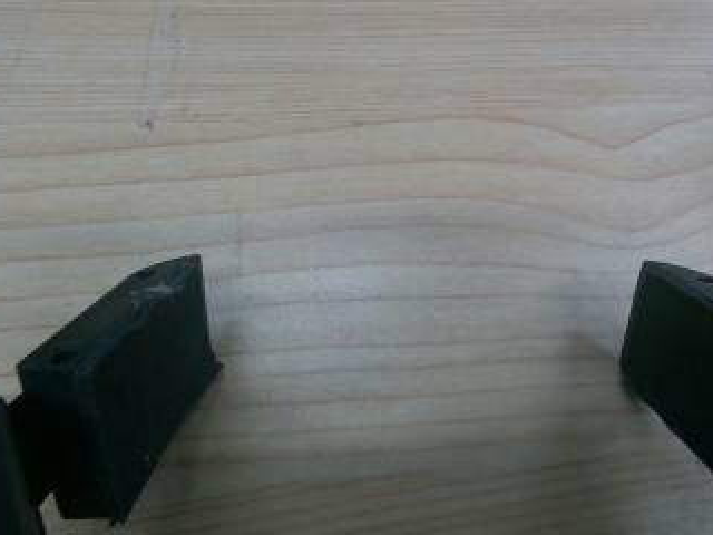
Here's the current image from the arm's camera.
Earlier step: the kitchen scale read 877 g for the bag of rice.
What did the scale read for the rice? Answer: The scale read 877 g for the bag of rice.
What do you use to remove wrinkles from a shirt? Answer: An iron or a steamer
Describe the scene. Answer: Two dark gripper fingers reach in from the left and right sides, with a gap between them. Below is a pale wooden surface with wavy grain lines and a few small marks. Nothing is being held.
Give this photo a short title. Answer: Open Gripper Over Bare Wood
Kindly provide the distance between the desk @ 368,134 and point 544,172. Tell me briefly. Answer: 4.6 cm
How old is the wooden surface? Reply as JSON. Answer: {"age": null, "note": "can't tell from the photo"}
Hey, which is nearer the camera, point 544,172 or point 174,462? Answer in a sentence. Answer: Point 174,462 is closest.
